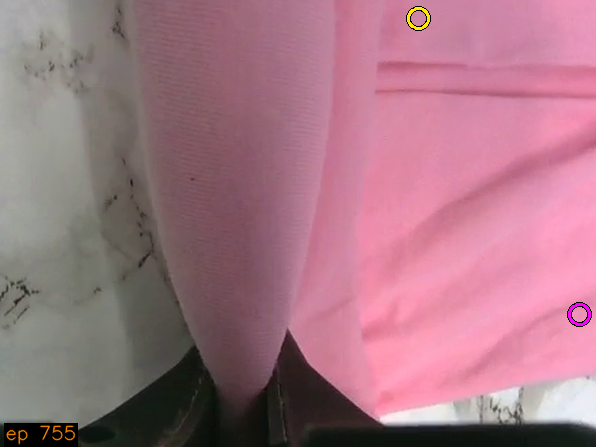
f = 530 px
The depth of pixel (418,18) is 15.9 centimeters.
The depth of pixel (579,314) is 21.4 centimeters.
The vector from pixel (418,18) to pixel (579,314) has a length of 13.4 centimeters.
